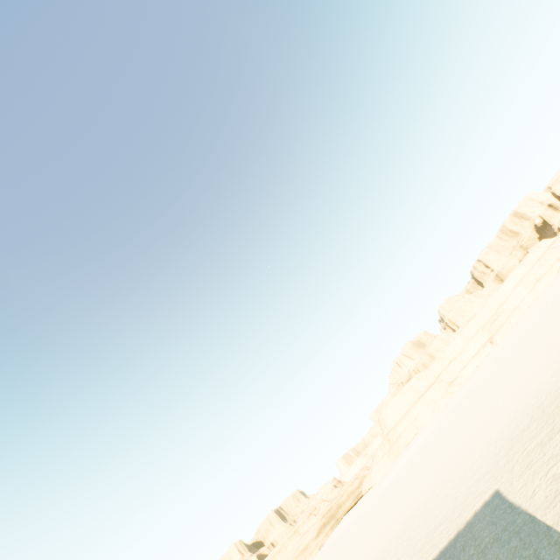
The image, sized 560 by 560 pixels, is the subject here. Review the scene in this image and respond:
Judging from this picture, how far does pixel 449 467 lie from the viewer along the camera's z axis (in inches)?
925

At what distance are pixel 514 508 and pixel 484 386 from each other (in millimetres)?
36348

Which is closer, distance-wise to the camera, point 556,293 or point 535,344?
point 535,344

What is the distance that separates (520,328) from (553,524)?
2409 inches

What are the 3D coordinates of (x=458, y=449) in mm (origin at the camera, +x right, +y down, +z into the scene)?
(16186, 15316, 25328)

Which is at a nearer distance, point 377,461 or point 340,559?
point 340,559

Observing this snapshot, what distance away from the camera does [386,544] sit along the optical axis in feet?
74.6

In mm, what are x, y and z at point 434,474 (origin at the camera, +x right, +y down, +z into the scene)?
(14504, 18285, 26297)

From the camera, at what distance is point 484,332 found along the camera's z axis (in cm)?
7344

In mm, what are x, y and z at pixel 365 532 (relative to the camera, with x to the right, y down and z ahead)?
(10912, 32287, 35812)

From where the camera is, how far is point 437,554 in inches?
531

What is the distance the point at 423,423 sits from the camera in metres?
67.4

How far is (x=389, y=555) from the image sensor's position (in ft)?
65.2

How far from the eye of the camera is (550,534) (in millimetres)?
8102

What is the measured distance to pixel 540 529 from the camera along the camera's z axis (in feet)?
28.2

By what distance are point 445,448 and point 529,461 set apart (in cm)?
2252

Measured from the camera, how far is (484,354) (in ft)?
229

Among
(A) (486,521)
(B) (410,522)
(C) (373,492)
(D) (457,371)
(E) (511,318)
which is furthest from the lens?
(D) (457,371)

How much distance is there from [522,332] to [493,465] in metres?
43.6

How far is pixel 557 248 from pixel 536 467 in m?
93.6

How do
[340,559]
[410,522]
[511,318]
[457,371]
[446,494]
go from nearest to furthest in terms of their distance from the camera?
[446,494]
[410,522]
[340,559]
[511,318]
[457,371]

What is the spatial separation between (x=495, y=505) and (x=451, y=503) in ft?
19.8

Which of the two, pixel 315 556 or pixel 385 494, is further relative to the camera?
pixel 315 556
